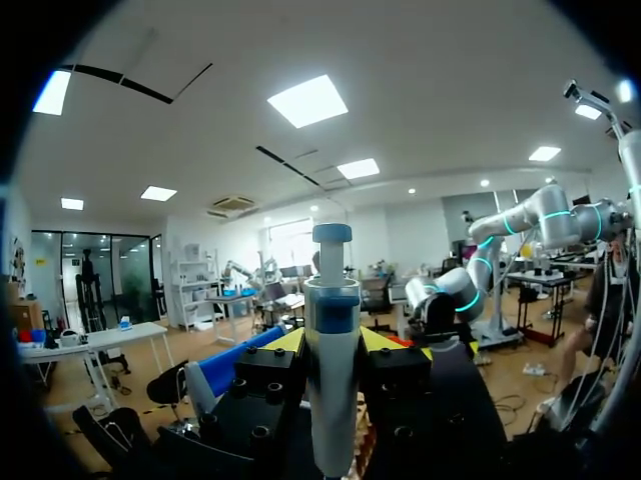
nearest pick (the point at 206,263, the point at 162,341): The point at 162,341.
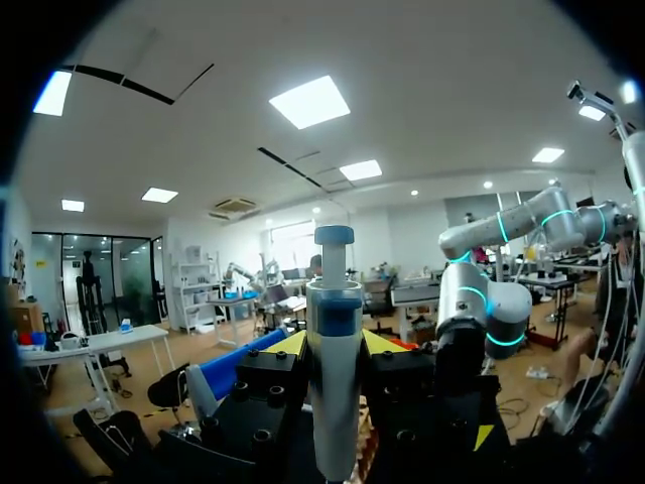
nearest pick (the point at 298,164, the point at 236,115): The point at 236,115.
